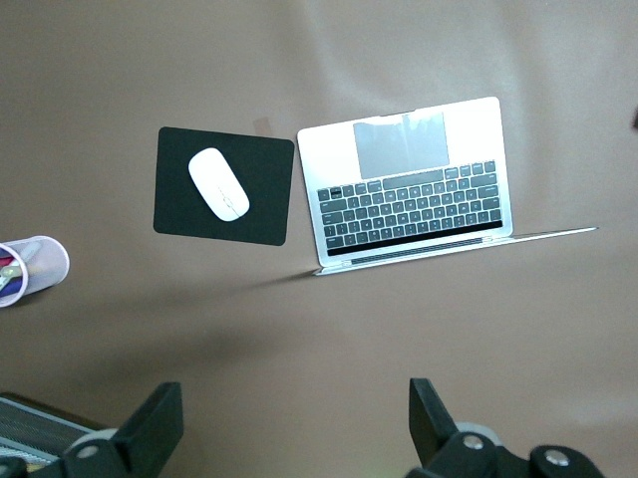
Suppose the laptop gets the label 'larger item' and the white mouse gets 'smaller item'. Is that labeling mistaken?
no
If a camera's view just spans the laptop, would the white mouse at that same distance fit inside it too?
yes
To check whether a tray fits between them, you run a ruler from the laptop toward the white mouse. Which way in the picture does it point, left or right?
left
Should a rope on the white mouse be pulled rightwards to centre it in the frame?
yes
